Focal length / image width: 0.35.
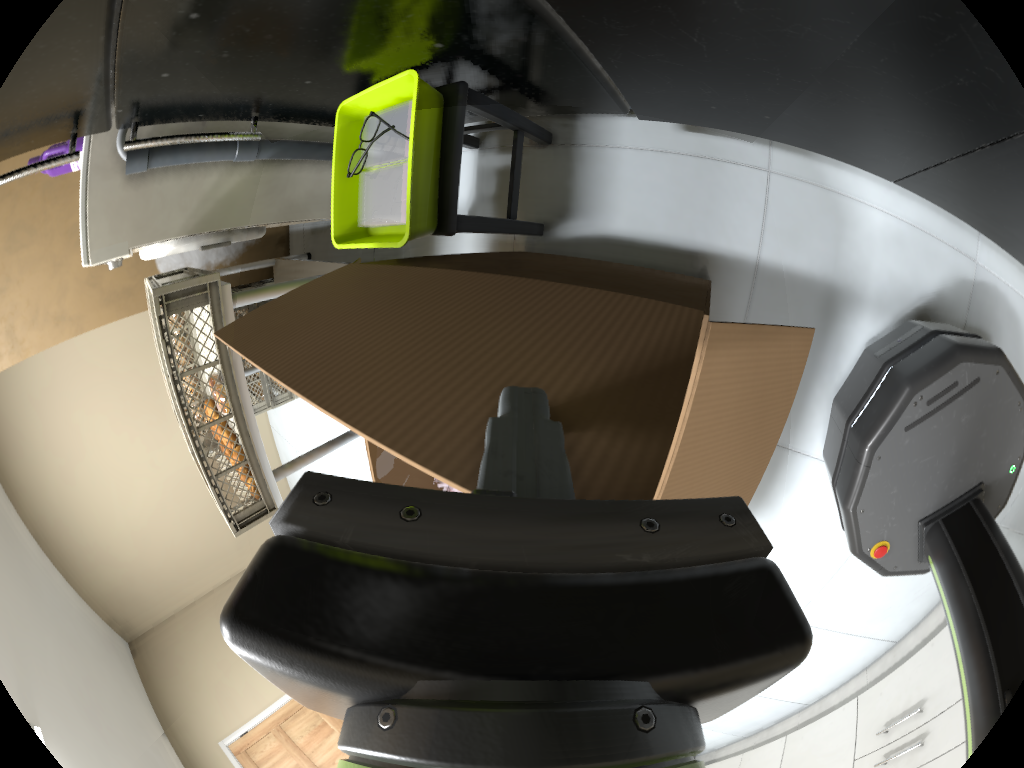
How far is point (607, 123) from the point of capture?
2.158 feet

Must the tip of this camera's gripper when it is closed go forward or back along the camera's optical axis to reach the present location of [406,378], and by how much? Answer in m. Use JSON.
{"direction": "forward", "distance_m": 0.044}

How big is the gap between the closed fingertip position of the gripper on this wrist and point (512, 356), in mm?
62

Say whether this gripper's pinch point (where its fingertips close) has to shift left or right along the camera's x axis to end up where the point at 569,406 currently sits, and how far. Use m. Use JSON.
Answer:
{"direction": "right", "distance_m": 0.024}

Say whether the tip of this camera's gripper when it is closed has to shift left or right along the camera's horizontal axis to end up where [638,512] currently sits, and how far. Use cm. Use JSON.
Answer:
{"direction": "right", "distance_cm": 2.3}

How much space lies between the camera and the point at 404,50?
358mm

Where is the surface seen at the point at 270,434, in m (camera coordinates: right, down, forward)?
(-2.111, 0.441, 2.600)

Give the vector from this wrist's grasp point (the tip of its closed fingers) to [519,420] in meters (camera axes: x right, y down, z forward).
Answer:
(-0.002, 0.003, -0.032)

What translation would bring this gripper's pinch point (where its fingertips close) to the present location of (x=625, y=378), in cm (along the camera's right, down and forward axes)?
(5.9, -1.3, 2.9)

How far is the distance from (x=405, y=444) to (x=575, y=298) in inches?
7.62

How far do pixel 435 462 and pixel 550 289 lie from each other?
21.0 centimetres

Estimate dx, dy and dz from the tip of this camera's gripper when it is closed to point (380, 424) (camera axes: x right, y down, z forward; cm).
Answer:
(-7.3, 1.1, 1.1)

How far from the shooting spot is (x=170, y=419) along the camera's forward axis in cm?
174.5

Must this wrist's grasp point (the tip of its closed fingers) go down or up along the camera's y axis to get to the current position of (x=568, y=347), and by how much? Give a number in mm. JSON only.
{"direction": "up", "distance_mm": 33}

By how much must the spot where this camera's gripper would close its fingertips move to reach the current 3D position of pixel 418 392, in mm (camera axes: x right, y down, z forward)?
(-57, -5, 31)

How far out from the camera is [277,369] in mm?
232

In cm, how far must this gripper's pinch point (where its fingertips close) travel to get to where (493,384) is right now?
3.8

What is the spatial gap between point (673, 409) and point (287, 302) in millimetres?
421

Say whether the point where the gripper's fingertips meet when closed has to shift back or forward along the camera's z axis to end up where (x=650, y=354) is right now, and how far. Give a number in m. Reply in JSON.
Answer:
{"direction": "forward", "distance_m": 0.048}

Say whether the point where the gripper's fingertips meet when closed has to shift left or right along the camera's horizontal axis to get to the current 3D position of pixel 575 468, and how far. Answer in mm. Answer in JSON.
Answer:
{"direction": "right", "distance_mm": 21}
